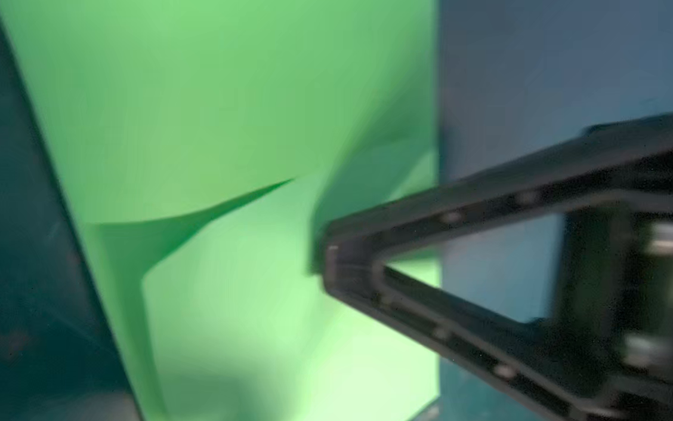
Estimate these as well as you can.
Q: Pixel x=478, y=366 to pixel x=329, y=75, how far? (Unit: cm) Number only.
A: 7.4
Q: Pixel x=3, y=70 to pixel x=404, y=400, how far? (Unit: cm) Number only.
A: 14.1
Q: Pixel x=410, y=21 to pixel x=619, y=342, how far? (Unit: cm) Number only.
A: 8.6
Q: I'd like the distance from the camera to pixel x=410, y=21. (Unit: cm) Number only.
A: 10.9
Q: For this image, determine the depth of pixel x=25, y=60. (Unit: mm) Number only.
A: 62
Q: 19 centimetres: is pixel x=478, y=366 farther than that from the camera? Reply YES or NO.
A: NO
